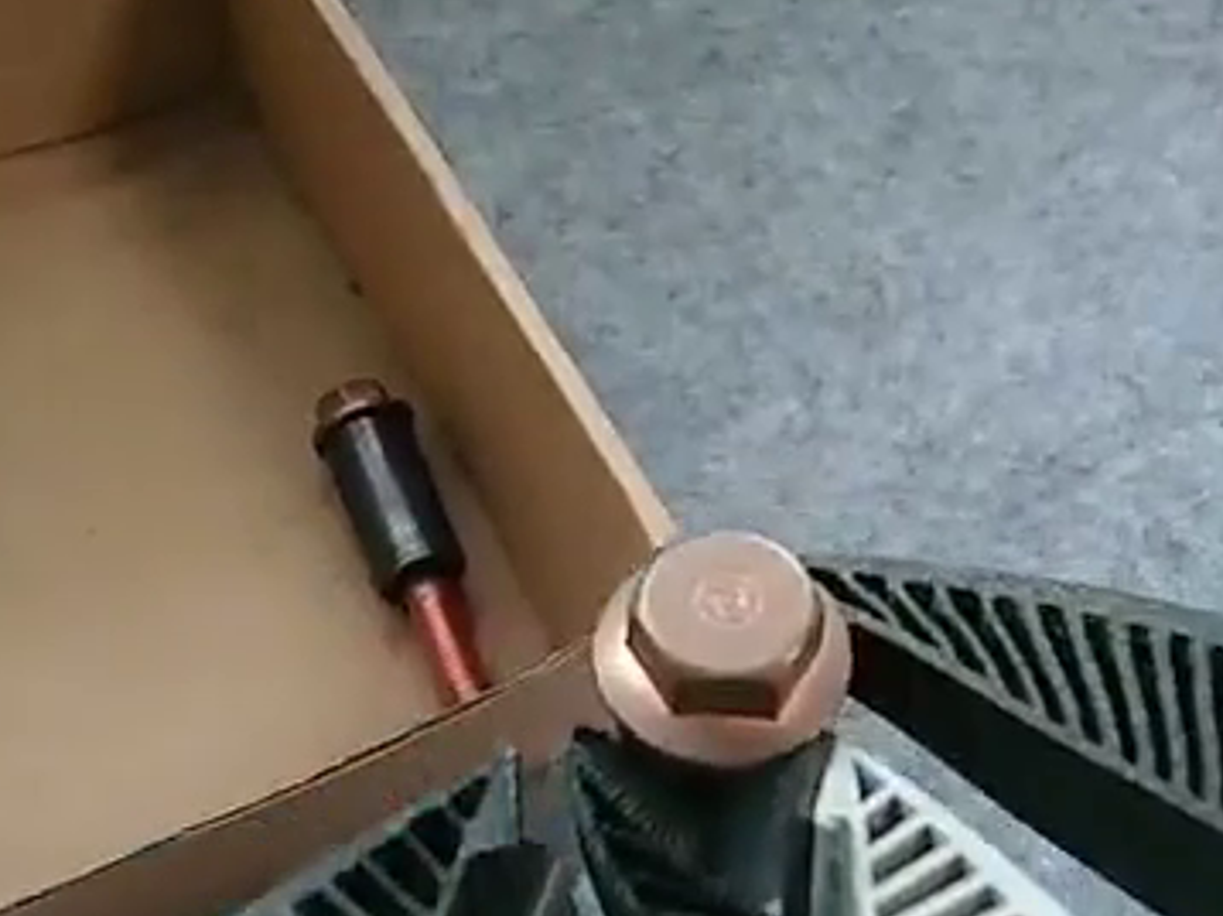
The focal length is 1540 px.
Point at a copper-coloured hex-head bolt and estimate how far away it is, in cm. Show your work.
Pixel: (719, 647)
Edge pixels: (642, 568), (800, 743)
Apparent size = sqrt((800 - 642)**2 + (743 - 568)**2) = 236 px
Actual size ~ 1.7 cm
Distance = focal length * actual size / apparent size = 1540 * 1.7 / 236 = 11.1 cm
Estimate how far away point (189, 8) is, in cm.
31.2
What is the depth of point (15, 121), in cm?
31.1
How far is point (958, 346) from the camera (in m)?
0.32
